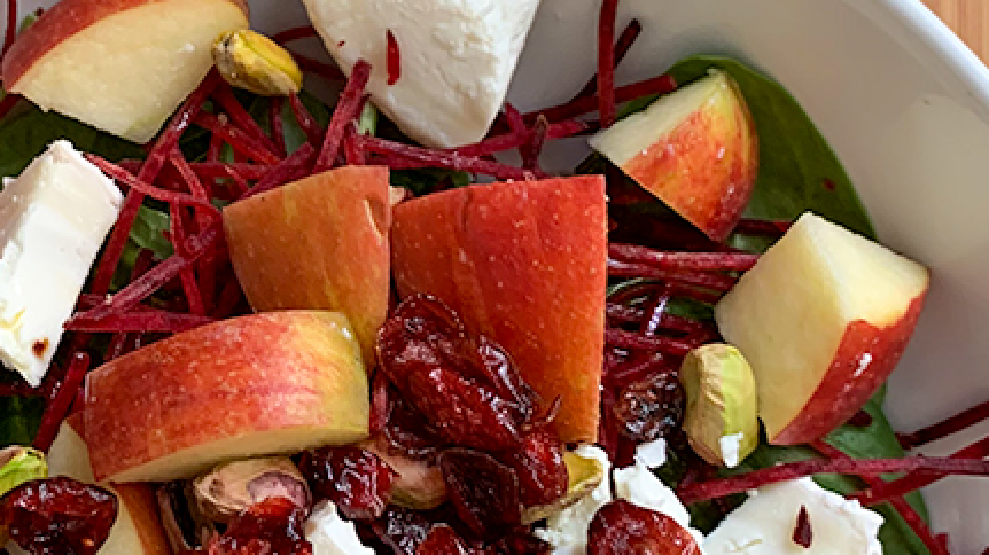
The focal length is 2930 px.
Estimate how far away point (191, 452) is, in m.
0.366
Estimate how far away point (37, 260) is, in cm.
37.7
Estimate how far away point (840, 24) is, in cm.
38.3
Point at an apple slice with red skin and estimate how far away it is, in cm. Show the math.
Location: (226, 395)
Opposite edges: (83, 430), (363, 365)
Size in pixels = sqrt((363 - 83)^2 + (430 - 365)^2) = 287 px
Physical size: about 3.6 cm
Distance = focal length * physical size / size in pixels = 2930 * 3.6 / 287 = 36.8 cm
